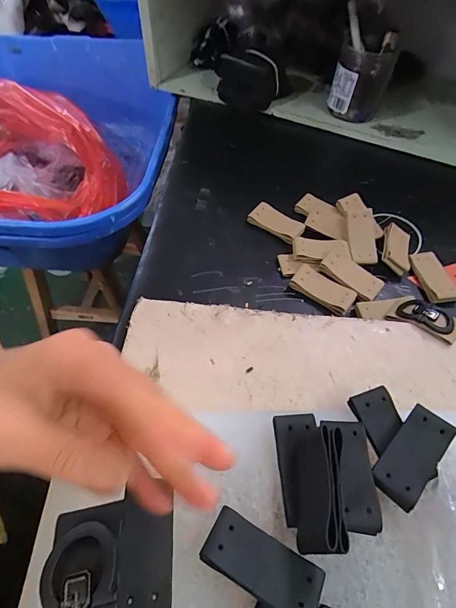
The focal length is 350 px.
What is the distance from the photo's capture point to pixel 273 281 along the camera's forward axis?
0.37 m

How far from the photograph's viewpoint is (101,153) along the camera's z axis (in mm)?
579

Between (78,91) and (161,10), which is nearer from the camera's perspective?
(161,10)

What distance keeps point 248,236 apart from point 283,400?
210 mm

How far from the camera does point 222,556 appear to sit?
0.18 meters

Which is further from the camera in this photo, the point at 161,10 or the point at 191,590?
the point at 161,10

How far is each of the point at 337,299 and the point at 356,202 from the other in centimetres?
14.5

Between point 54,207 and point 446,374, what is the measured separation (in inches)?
19.29

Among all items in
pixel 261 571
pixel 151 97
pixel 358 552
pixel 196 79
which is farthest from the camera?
pixel 151 97

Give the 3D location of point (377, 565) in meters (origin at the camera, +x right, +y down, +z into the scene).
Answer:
(0.082, 0.144, 0.194)

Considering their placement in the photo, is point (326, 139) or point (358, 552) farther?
point (326, 139)

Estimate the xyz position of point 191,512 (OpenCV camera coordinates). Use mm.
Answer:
(-21, 120, 202)

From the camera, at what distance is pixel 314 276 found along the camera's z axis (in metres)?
0.37

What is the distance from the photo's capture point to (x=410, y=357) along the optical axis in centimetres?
29.8

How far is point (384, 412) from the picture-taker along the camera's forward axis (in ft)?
0.77

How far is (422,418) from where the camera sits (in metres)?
0.23

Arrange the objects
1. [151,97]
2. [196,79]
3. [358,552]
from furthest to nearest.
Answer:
[151,97] → [196,79] → [358,552]

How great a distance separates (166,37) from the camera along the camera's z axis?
60.5 cm

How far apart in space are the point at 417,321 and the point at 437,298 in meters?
0.06

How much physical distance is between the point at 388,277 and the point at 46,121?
0.59 meters

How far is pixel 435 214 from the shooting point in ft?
1.70

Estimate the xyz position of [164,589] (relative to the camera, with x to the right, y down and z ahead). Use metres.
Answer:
(-0.031, 0.141, 0.175)

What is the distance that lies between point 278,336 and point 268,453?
4.06 inches
